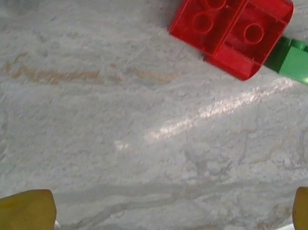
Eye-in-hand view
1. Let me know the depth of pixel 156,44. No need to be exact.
About 21 centimeters.
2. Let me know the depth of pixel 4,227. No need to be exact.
About 7 centimeters.
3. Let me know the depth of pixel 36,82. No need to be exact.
About 22 centimeters.
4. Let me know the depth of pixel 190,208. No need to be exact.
About 26 centimeters.
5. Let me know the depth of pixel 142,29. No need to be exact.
About 20 centimeters.
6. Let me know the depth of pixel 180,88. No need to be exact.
About 22 centimeters.
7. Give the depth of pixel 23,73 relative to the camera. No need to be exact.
About 21 centimeters.
